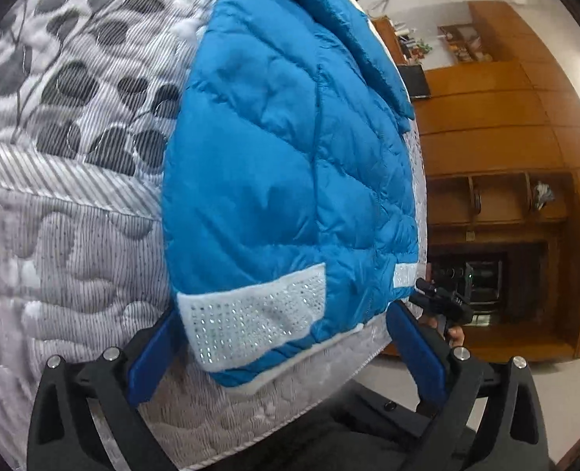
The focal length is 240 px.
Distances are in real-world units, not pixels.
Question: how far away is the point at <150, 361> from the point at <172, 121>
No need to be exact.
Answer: 11 centimeters

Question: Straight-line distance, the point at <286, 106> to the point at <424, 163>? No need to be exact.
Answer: 184 centimeters

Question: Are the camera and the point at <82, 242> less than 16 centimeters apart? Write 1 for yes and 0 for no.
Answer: 1

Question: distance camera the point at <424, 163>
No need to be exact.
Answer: 158 centimeters

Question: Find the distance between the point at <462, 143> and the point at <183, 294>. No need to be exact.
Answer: 202 centimeters

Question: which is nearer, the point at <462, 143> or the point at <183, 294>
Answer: the point at <183, 294>

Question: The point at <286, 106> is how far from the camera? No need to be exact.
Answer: 12 centimeters

